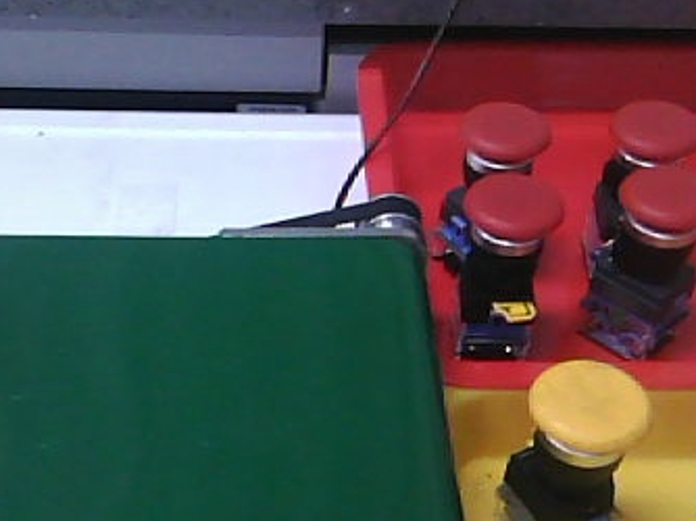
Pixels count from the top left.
Depth to the yellow button near x=588, y=405, please. I need it in cm. Tell me briefly. -> That's 32.3 cm.
In the real world, how wide is the yellow button near x=588, y=405, in cm? Tell me briefly. -> Around 3.6 cm across.
